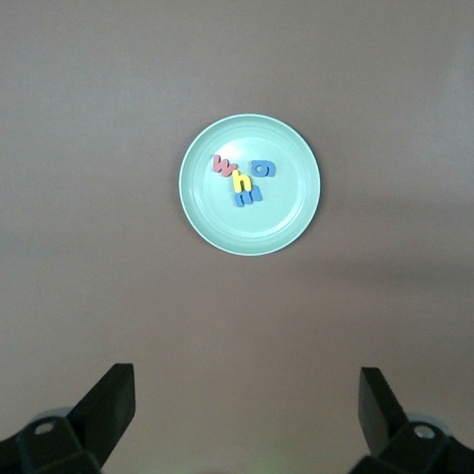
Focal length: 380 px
Input: How far away is the green plate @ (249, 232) from the hand's fingertips?
Output: 41.6 centimeters
